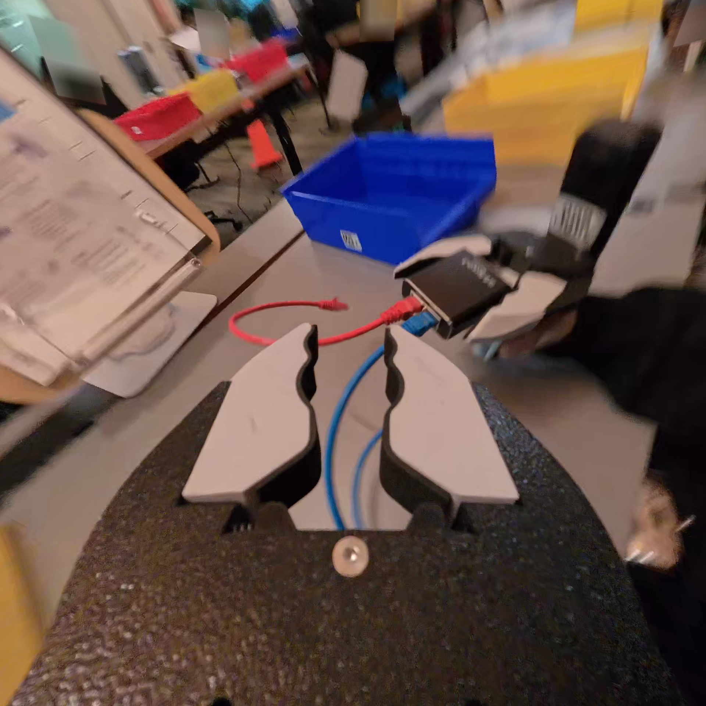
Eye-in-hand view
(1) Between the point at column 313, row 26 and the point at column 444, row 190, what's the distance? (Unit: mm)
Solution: About 4258 mm apart.
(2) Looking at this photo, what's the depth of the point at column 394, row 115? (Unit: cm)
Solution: Around 76.7 cm.
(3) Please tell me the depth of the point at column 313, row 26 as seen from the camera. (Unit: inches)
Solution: 126.7 in, roughly.
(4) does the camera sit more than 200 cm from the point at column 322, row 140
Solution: yes
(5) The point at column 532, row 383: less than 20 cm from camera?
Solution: no
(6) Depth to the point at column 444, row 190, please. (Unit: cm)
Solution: It's roughly 53.6 cm from the lens.
